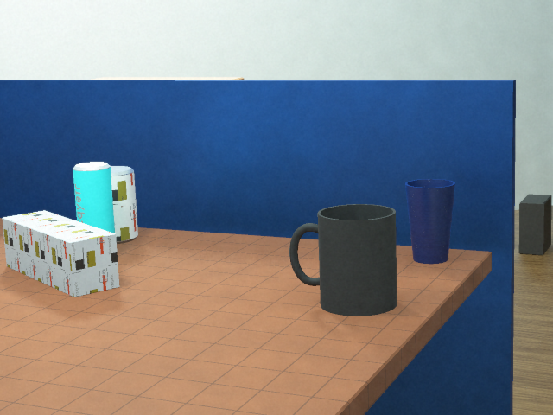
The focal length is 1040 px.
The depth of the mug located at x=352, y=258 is 3.9 ft.
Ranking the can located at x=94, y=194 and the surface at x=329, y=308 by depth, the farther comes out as the can located at x=94, y=194.
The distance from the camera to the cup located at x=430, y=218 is 4.5 ft.
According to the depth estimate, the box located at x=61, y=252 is 4.3 ft from the camera.
